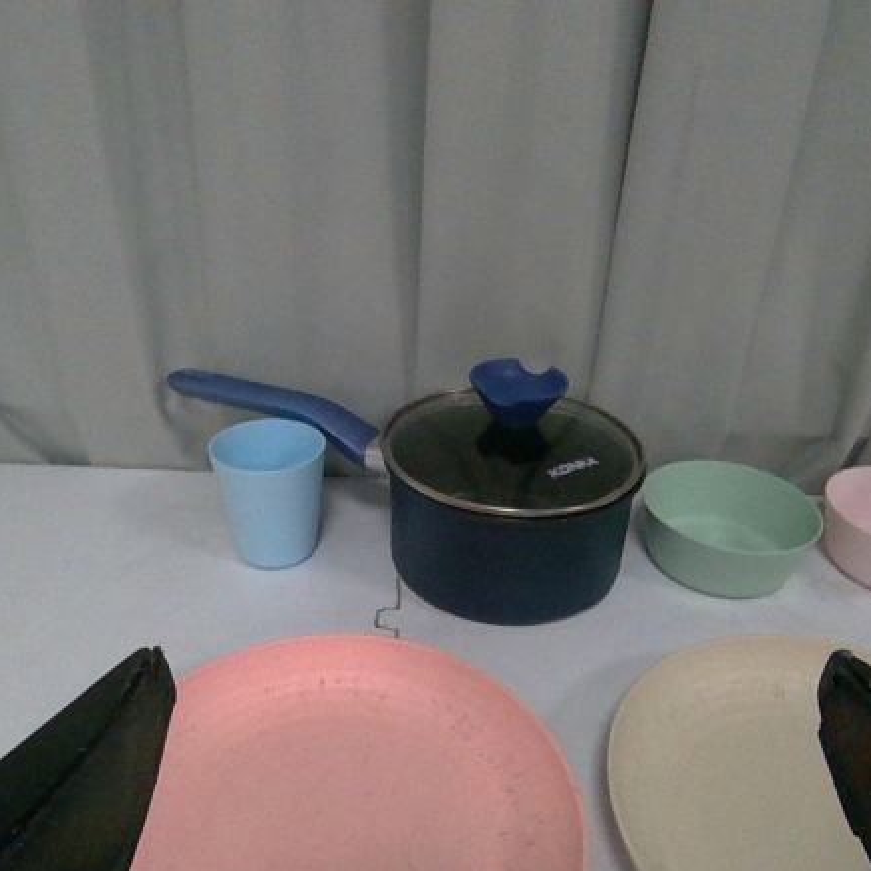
(1) Would a small rightward step of the gripper, as seen by the wrist camera, shrink its side-to-side gap to the blue cup?
Solution: no
(2) If a tool sits on the left side of the blue cup in the camera's view and pushes it sideways, will the blue cup move away from the gripper?
Solution: no
